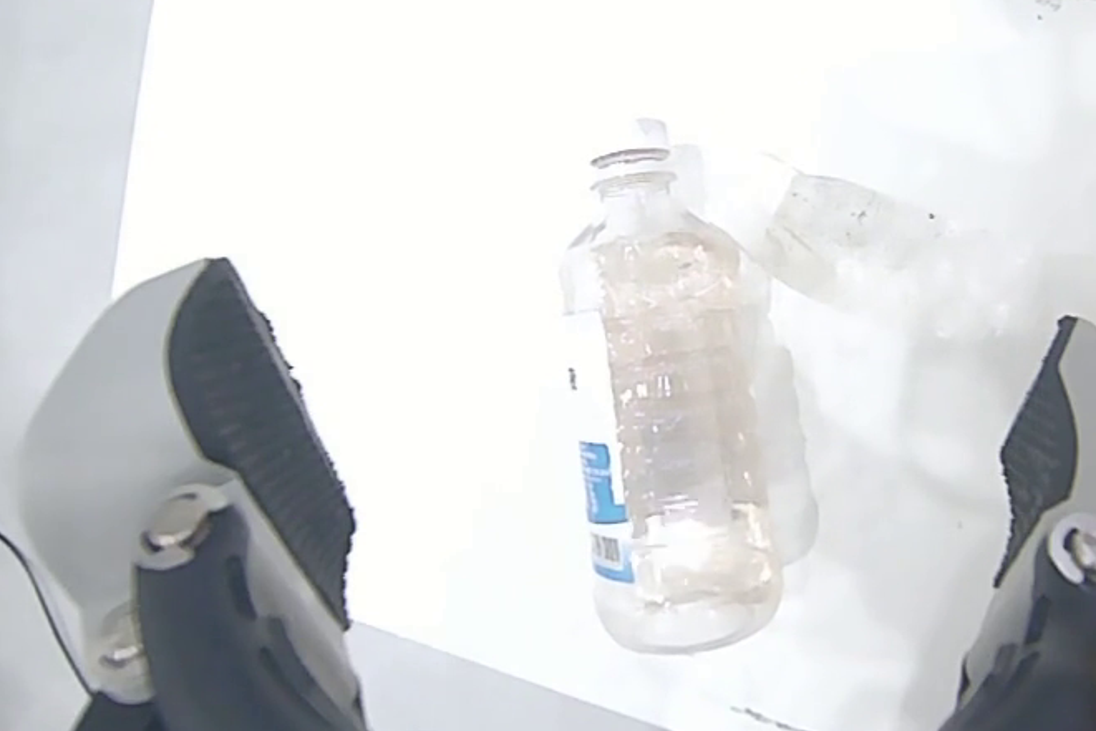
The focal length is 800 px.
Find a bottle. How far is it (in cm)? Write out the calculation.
Pixel: (659, 295)
Endpoints: (639, 123), (692, 649)
Apparent span = √((692 − 639)² + (649 − 123)²) = 529 px
True span ≈ 19.7 cm
Depth = focal length × true span ÷ apparent span = 800 × 19.7 ÷ 529 = 29.8 cm
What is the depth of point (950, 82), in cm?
29.0
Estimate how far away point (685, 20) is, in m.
0.316
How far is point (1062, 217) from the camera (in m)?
0.281
